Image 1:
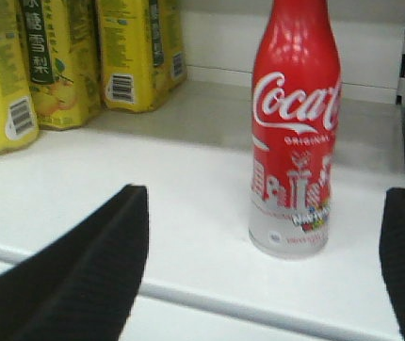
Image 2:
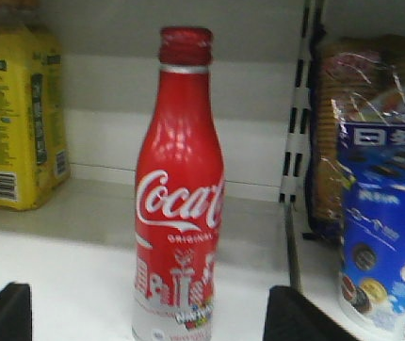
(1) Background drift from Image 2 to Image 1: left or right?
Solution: right
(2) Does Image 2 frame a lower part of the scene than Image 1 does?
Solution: no
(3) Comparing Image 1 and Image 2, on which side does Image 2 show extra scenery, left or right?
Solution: right
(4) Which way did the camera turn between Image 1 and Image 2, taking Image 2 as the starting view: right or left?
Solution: left
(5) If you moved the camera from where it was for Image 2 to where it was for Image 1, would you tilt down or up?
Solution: down
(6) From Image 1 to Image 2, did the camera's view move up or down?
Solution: up
